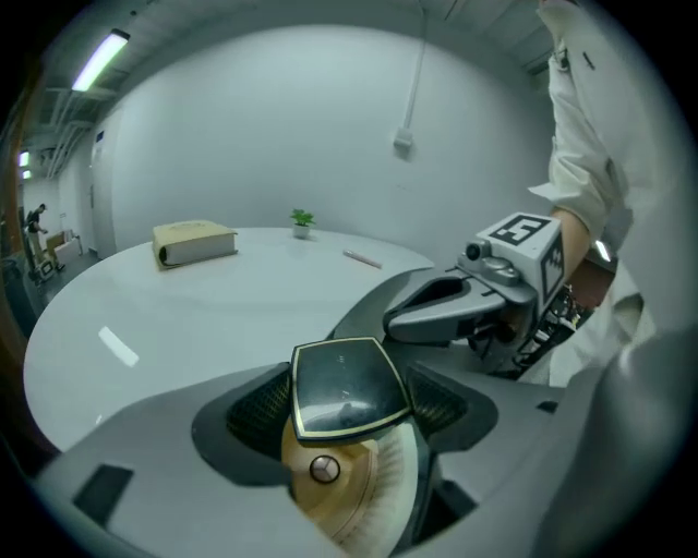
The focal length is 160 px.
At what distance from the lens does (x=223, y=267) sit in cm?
25.9

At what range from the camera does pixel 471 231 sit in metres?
0.897

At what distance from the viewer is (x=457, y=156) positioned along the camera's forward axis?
27.97 inches

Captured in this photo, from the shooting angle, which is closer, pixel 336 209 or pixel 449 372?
pixel 449 372

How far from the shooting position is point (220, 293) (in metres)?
0.195

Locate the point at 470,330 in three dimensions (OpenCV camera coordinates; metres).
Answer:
(0.104, 0.043, 0.117)

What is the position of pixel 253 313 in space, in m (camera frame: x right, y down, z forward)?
(-0.113, 0.040, 0.181)

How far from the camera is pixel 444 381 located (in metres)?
0.061

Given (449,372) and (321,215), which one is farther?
(321,215)

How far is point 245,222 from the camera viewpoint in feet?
2.994

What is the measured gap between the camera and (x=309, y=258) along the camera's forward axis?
387 mm

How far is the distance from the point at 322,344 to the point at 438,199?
104.5 cm

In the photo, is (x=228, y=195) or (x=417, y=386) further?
(x=228, y=195)

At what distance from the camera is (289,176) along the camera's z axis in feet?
2.628

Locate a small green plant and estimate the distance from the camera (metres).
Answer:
[301,220], 0.532 metres

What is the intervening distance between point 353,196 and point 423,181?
16.03 inches

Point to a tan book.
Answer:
(195,241)

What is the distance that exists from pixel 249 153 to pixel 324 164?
1.543 ft

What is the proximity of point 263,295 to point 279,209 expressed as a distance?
83.8cm

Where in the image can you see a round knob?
(324, 469)
